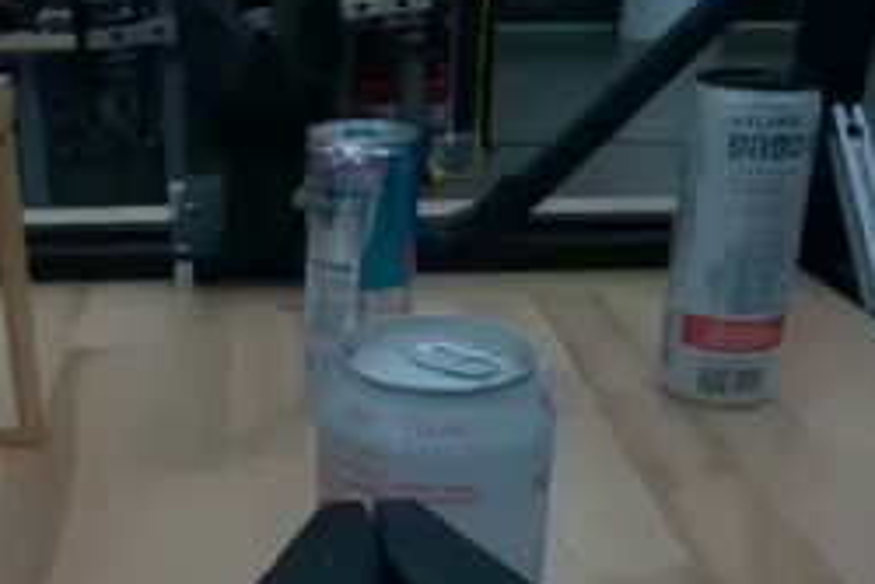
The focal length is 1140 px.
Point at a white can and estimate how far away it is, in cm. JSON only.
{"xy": [435, 414], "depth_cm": 28.5}
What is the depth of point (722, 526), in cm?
46.1
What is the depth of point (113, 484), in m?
0.50
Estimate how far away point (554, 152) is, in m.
0.74
